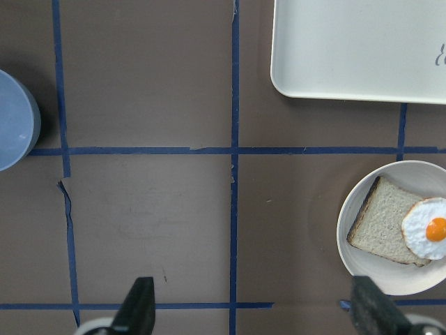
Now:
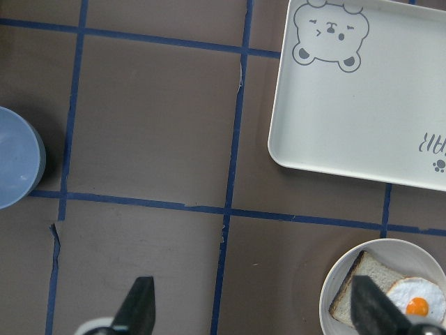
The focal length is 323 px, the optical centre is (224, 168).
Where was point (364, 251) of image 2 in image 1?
[380, 176]
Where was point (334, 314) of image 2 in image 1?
[353, 242]
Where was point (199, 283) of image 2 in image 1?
[214, 225]
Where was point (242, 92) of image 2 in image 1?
[238, 20]
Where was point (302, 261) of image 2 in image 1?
[316, 193]
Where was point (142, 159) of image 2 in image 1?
[140, 105]
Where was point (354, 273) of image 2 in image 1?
[370, 200]
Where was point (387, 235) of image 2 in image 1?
[403, 158]
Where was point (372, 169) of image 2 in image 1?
[385, 89]
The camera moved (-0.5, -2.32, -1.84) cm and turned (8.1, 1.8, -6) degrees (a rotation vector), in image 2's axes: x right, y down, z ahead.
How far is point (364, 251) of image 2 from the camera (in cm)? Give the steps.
Same point in image 1: (380, 176)
Lens distortion: small
Without the rotation = (380, 176) rotated by (-8.1, -1.8, 6) degrees = (366, 238)
Shift in y = 238 - 251 = -13 px
Pixels from centre = 238 - 168 = 70 px
Depth = (focal length × move down - pixels from centre × move ahead) / shift = (323 × (-2.32) - 70 × (-1.84)) / (-13) = (-749.36 - (-128.8)) / (-13) = -620.56 / (-13) = 47.7 cm
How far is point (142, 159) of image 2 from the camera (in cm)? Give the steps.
Same point in image 1: (140, 105)
Lens distortion: small
Without the rotation = (140, 105) rotated by (-8.1, -1.8, 6) degrees = (135, 142)
Shift in y = 142 - 159 = -17 px
Pixels from centre = 142 - 168 = -26 px
Depth = (focal length × move down - pixels from centre × move ahead) / shift = (323 × (-2.32) - (-26) × (-1.84)) / (-17) = (-749.36 - 47.84) / (-17) = -797.2 / (-17) = 46.9 cm
